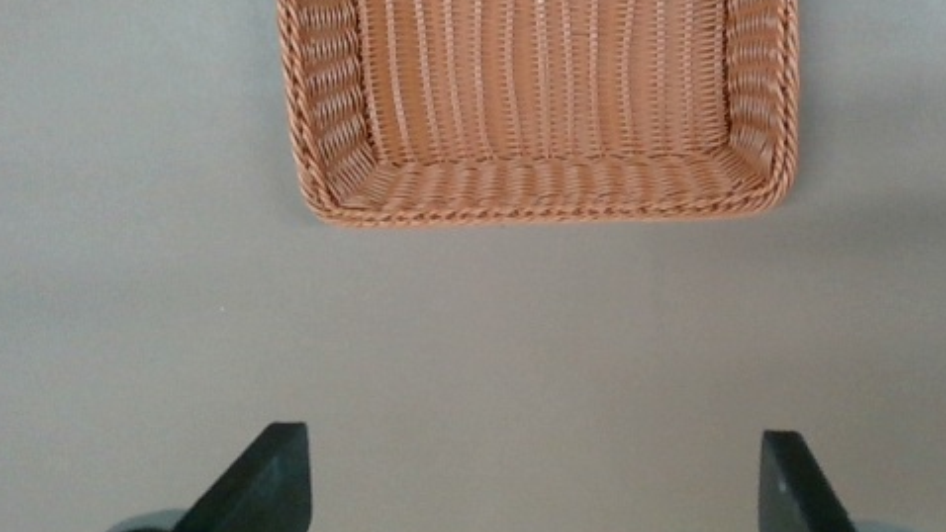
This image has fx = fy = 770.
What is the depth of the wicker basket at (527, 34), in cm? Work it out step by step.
Real span ~ 34.4 cm
Opposite edges: (282, 46), (796, 27)
Span in pixels = sqrt((796 - 282)**2 + (46 - 27)**2) = 514 px
Distance from the camera = focal length * real span / span in pixels = 770 * 34.4 / 514 = 51.5 cm
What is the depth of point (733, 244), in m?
0.599
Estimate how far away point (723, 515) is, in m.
0.640
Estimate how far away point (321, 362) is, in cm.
62.1
